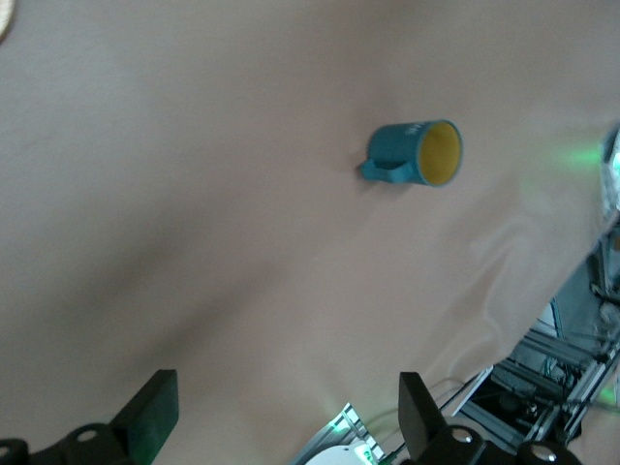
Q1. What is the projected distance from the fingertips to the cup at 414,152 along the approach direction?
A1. 281 mm forward.

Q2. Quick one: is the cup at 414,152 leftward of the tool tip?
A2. no

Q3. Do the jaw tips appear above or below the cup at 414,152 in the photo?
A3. Below.

